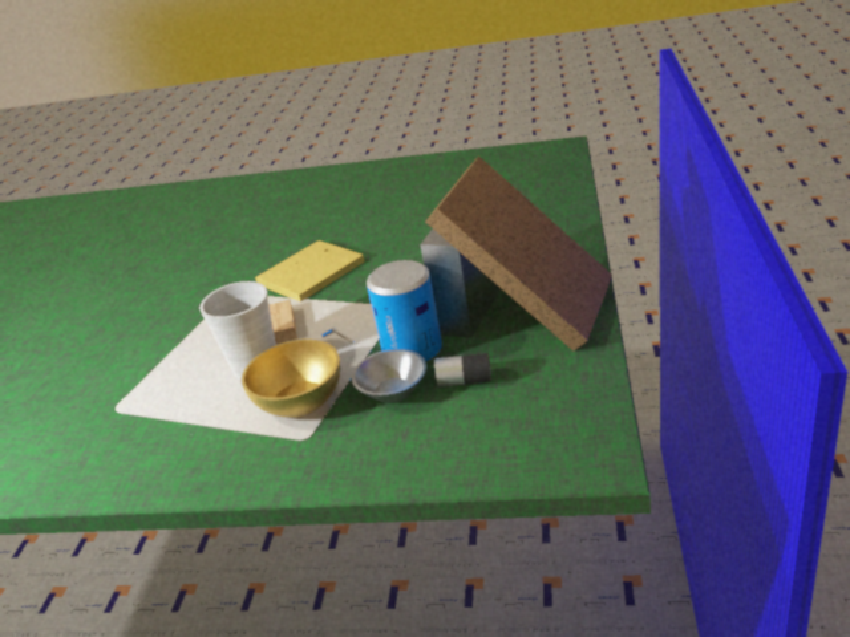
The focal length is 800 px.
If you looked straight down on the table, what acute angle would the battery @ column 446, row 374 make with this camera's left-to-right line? 1 deg
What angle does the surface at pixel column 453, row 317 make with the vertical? 0 deg
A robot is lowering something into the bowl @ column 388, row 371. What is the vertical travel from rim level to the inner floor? 1 inch
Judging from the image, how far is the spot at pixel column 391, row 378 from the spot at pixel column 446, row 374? 3 inches
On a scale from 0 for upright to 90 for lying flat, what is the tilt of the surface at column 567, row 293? 45 deg
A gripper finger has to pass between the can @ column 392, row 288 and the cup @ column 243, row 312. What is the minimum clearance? 5 inches
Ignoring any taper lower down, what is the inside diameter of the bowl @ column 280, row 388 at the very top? 4 inches
